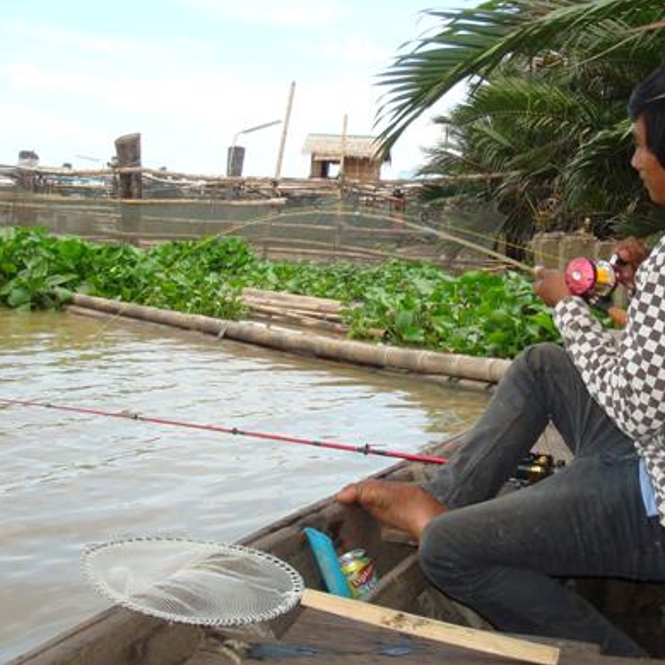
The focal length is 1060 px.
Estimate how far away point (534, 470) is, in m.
3.283
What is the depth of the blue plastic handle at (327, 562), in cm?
264.5
